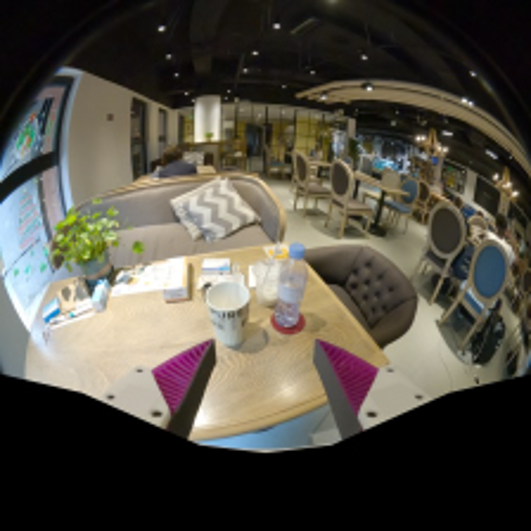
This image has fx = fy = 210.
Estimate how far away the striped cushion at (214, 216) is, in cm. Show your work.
Actual size ~ 34.8 cm
Opposite edges: (199, 226), (242, 199)
Apparent size = sqrt((242 - 199)**2 + (226 - 199)**2) = 51 px
Distance from the camera = focal length * actual size / apparent size = 210 * 34.8 / 51 = 143.3 cm
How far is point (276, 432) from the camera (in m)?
0.796
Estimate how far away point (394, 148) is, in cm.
516.2
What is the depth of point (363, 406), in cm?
6.5
